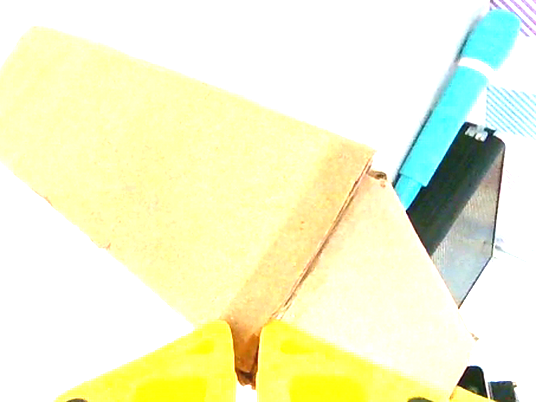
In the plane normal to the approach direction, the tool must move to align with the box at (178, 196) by 2 centimeters to the left and 2 centimeters up.
